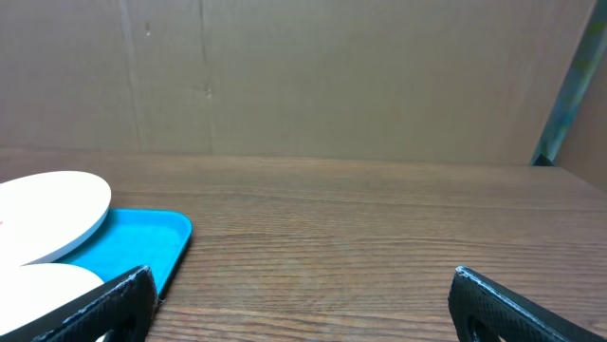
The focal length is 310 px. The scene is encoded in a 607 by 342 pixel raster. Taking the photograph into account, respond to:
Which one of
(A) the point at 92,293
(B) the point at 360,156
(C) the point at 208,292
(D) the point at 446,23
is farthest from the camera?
(B) the point at 360,156

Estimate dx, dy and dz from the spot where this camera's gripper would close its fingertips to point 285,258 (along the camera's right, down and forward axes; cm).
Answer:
(-1.7, 7.1, 27.0)

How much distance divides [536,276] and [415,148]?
317mm

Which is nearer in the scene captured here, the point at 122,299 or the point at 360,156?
the point at 122,299

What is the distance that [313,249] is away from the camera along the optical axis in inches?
14.98

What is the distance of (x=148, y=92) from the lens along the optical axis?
585 millimetres

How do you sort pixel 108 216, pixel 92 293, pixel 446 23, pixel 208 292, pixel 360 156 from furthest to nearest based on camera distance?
pixel 360 156 > pixel 446 23 > pixel 108 216 > pixel 208 292 > pixel 92 293

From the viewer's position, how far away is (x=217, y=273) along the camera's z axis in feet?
1.118

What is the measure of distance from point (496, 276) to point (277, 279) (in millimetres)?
249

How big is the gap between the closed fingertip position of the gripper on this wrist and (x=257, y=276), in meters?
0.260

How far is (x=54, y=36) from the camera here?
1.792 feet

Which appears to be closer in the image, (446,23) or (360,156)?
(446,23)

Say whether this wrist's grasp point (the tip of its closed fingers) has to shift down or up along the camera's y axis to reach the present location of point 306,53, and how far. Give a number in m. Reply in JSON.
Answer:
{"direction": "up", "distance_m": 0.241}

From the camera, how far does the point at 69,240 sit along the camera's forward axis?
33.2 centimetres

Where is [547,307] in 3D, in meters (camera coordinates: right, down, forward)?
(0.252, 0.140, 0.311)

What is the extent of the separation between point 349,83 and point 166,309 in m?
0.457

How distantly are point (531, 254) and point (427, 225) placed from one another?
126mm

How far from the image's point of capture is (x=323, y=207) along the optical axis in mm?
467

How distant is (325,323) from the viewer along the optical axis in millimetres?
288

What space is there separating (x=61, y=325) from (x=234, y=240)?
338mm

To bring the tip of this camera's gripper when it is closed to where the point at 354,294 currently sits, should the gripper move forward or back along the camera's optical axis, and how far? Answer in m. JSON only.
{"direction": "forward", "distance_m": 0.225}

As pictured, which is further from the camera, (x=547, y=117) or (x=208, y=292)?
(x=547, y=117)

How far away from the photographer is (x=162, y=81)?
57.6 cm

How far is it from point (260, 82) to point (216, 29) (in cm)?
11.5

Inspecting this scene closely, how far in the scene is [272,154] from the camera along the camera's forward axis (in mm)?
632

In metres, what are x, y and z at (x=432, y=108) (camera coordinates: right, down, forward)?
(0.251, -0.116, 0.583)

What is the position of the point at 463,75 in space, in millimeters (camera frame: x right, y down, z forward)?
(295, -171, 555)
